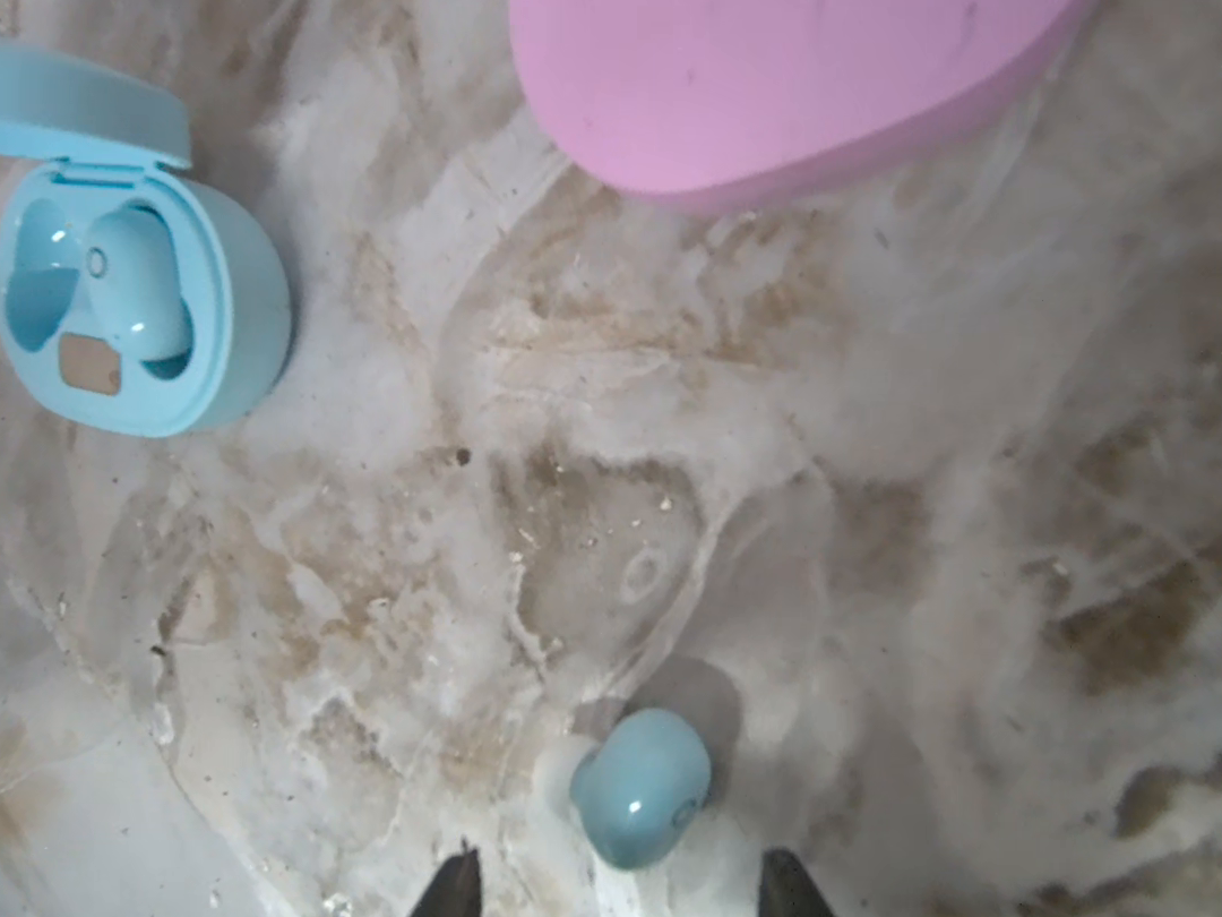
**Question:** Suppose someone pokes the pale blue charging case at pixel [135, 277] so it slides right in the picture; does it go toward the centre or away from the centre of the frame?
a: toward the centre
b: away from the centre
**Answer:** a

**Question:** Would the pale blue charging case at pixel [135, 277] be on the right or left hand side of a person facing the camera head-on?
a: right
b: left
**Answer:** a

